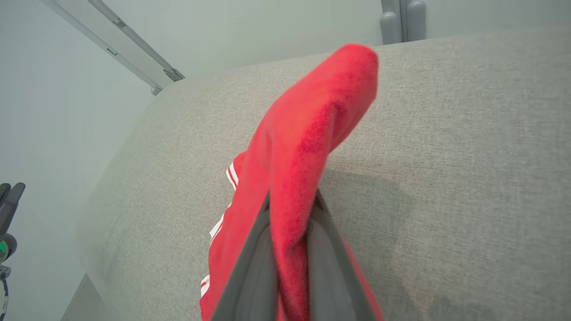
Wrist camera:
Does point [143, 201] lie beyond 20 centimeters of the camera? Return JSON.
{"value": true}

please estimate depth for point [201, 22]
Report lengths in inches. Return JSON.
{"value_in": 28.4}

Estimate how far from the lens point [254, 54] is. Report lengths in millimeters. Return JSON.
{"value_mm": 771}

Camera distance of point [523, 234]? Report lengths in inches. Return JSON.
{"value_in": 5.5}

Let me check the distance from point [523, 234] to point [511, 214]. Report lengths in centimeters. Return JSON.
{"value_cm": 1.4}

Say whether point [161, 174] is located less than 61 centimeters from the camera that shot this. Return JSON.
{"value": true}

